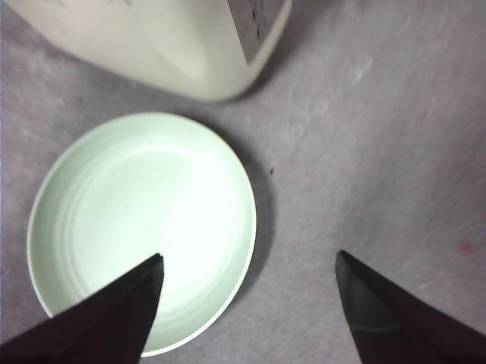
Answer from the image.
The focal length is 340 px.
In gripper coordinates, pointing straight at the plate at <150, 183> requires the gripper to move down.
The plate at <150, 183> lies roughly 21.3 cm from the fingertips.
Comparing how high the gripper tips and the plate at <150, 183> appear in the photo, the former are lower.
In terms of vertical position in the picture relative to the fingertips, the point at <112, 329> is further down.
